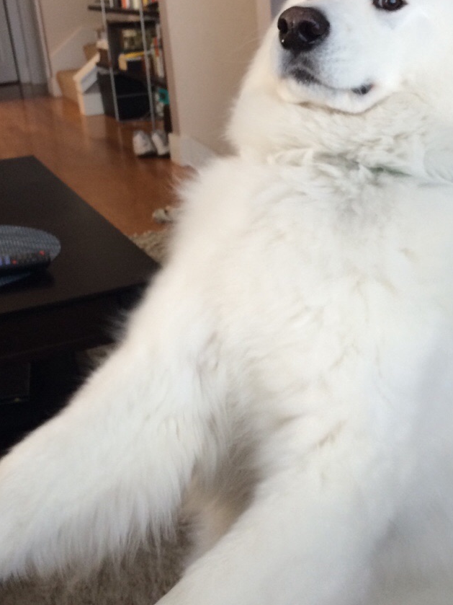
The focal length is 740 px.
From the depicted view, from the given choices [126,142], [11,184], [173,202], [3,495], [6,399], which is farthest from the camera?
[126,142]

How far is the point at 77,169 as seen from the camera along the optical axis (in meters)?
4.53

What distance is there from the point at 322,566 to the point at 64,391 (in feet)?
3.77

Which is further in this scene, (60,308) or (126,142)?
(126,142)

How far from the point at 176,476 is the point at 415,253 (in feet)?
1.47

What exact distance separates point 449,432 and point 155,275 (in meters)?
0.59

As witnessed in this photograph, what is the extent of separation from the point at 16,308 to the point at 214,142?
3.15 meters

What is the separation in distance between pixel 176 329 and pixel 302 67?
16.0 inches

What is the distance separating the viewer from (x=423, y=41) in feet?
3.42

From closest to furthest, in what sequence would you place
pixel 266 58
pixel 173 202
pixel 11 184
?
1. pixel 266 58
2. pixel 11 184
3. pixel 173 202

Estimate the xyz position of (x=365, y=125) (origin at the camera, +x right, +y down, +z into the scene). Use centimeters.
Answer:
(19, -24, 101)

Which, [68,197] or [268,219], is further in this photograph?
[68,197]

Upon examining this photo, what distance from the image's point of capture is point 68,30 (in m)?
7.65

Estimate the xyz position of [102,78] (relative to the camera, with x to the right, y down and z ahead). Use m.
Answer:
(-1.01, -1.83, 6.09)

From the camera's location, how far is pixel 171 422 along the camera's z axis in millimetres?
1006

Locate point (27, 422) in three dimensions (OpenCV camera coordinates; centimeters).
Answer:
(-46, 28, 172)

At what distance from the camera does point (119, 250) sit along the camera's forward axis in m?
1.59

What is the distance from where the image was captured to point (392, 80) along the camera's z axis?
1.03 m

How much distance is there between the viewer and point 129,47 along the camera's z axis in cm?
556

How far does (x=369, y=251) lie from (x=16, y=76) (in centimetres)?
814

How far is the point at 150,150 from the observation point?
4666 millimetres

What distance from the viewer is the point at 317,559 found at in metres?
0.82

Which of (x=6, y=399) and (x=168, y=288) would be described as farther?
(x=6, y=399)
